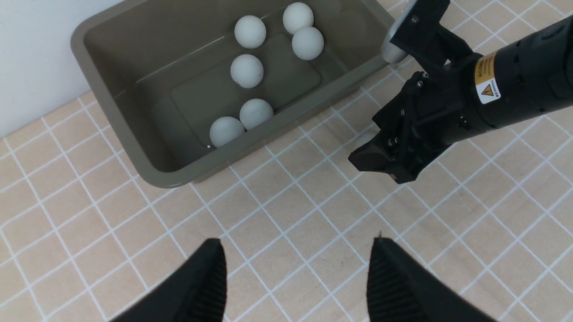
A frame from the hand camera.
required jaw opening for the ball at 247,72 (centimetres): 4.0
